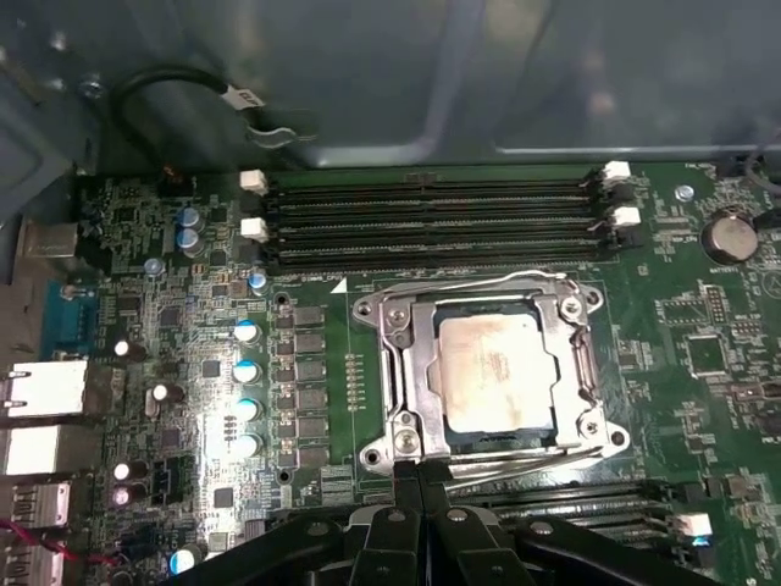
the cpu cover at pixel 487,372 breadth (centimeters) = 4.5
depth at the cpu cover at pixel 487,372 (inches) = 7.1
